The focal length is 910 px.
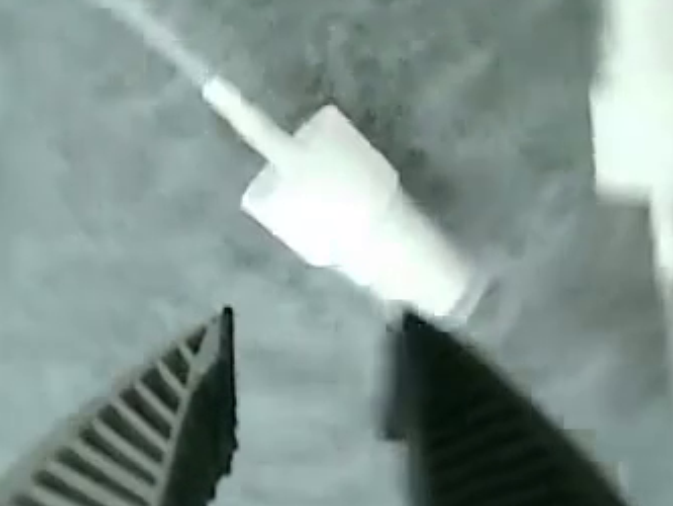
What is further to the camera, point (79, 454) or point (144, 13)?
point (144, 13)

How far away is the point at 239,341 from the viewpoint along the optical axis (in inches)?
6.89

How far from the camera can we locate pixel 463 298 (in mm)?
169

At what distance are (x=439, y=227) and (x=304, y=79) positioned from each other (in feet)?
0.12

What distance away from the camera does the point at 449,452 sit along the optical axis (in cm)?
10.2

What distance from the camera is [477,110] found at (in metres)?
0.16

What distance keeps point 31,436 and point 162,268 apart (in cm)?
4.7

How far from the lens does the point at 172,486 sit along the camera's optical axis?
9.7 cm

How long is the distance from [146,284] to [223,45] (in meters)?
0.05

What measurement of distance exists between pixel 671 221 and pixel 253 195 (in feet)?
0.25

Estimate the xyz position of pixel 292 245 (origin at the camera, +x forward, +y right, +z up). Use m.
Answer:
(0.168, -0.008, 0.001)

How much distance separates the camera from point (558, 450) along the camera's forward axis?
0.10m

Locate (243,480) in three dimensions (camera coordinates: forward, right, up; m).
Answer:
(0.185, -0.019, -0.046)

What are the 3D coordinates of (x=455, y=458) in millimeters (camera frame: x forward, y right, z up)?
(101, 13, -23)

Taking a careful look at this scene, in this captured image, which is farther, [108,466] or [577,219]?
[577,219]

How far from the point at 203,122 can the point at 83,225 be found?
0.03 m

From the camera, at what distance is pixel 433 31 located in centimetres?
15.4

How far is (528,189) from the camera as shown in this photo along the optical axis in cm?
16.2

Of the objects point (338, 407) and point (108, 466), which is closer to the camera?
point (108, 466)

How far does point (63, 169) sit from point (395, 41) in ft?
0.21

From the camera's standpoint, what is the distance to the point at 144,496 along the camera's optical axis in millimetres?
94
